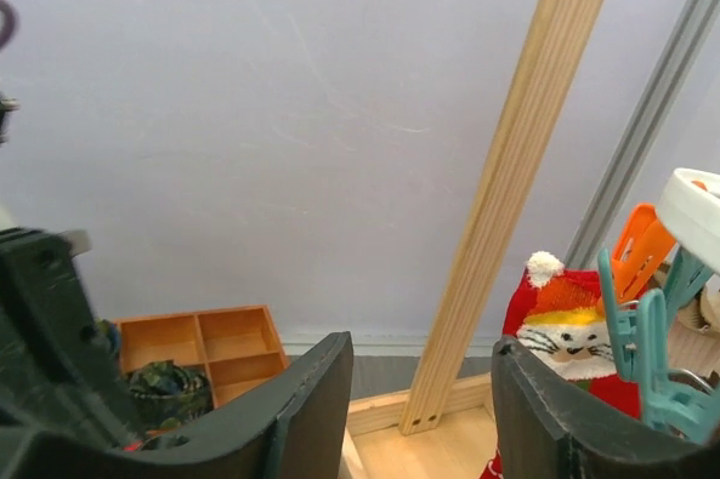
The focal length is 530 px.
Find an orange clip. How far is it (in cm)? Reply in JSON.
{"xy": [644, 247], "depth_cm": 24.5}
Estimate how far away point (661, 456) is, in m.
0.065
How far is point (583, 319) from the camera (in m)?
0.275
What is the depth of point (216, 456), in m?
0.063
